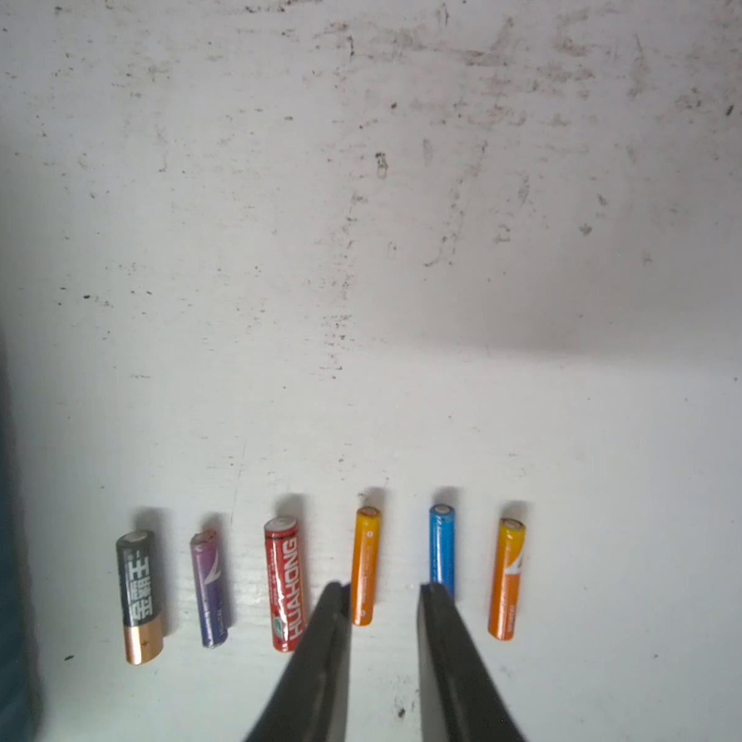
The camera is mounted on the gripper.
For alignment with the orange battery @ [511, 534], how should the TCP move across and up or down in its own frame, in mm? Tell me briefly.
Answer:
It's 52mm to the right and 36mm down.
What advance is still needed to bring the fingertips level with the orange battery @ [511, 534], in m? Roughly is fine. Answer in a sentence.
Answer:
The along-axis distance from the fingertips to the orange battery @ [511, 534] works out to 0.05m.
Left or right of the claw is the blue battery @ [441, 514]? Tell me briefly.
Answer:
The blue battery @ [441, 514] lies to the gripper's right.
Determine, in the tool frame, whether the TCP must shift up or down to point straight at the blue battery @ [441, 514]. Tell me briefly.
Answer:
It's down.
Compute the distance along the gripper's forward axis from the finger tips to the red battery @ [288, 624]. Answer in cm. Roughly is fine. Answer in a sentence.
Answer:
Moving straight along its axis, the tool tip reaches the level of the red battery @ [288, 624] after 4cm.
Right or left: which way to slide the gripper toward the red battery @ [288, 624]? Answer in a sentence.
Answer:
Relative to my fingers, the red battery @ [288, 624] is on my left.
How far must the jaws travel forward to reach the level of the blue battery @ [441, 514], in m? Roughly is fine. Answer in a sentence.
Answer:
Along where the gripper points, the separation between its tips and the blue battery @ [441, 514] is 0.06m.
